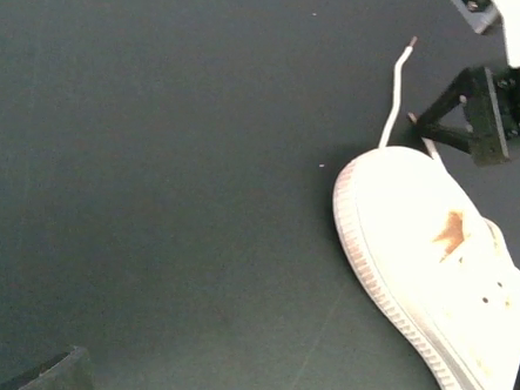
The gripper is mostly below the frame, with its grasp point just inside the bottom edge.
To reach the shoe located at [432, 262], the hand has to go right.
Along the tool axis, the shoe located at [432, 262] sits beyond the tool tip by 0.17 metres.
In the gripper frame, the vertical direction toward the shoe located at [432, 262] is down.
